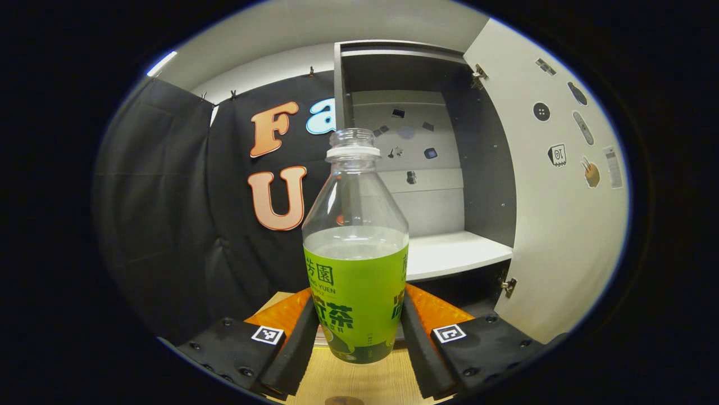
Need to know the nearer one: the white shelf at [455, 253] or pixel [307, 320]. Pixel [307, 320] is nearer.
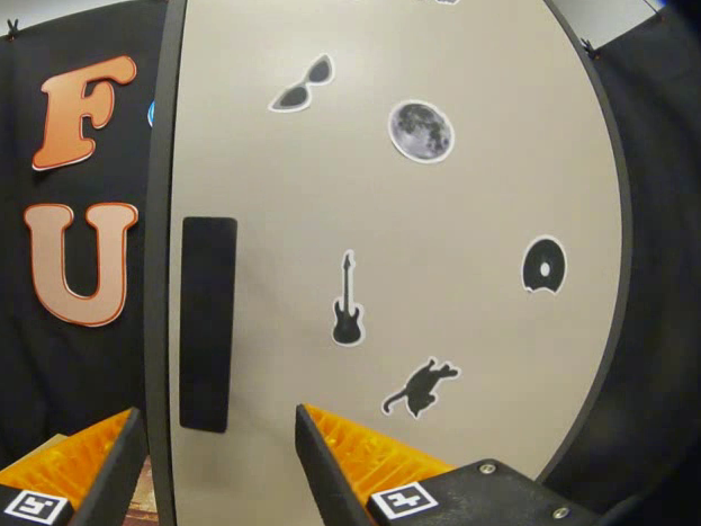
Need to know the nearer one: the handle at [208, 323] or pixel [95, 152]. The handle at [208, 323] is nearer.
